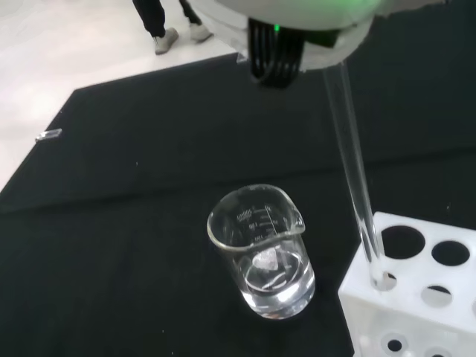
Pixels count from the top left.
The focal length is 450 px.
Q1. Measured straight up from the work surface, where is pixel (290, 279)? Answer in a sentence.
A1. Its height is 3.6cm.

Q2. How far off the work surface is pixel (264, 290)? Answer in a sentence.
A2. It's 3.5cm up.

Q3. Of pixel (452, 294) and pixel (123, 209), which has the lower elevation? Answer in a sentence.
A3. It's pixel (123, 209).

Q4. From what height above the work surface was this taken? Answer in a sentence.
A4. It's 33.3cm up.

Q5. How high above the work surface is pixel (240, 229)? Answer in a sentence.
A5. Its height is 6.1cm.

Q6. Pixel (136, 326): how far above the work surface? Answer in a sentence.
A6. It's 0.0cm up.

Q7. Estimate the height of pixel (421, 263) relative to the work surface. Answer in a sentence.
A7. It's 8.6cm up.

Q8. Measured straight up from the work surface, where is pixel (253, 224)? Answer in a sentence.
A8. Its height is 5.8cm.

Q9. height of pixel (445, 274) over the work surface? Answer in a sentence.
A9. It's 8.6cm up.

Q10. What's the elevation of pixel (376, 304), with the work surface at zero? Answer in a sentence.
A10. It's 8.4cm up.

